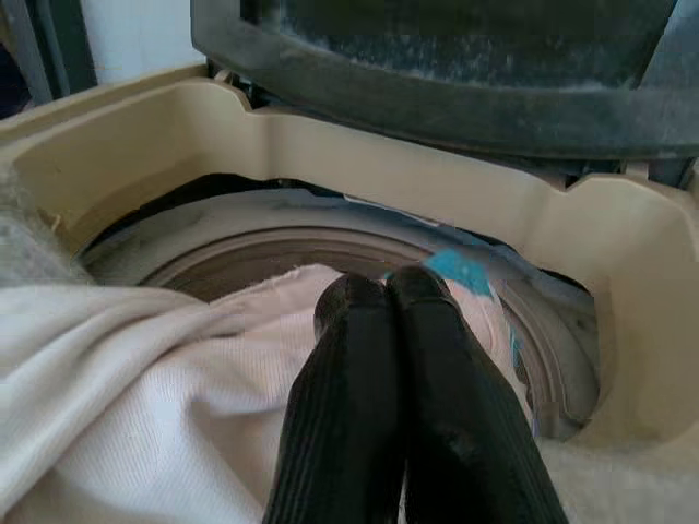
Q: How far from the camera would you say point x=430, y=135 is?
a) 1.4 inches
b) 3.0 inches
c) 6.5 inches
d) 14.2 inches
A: d
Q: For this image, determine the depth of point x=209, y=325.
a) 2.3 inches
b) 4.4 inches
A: b
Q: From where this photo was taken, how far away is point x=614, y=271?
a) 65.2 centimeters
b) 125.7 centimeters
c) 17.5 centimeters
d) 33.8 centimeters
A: d
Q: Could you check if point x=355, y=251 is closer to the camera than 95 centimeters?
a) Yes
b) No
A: a
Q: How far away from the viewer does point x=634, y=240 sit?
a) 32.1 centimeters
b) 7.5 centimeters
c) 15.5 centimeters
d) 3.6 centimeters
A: a
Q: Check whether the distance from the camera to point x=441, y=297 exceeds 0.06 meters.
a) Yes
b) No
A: a
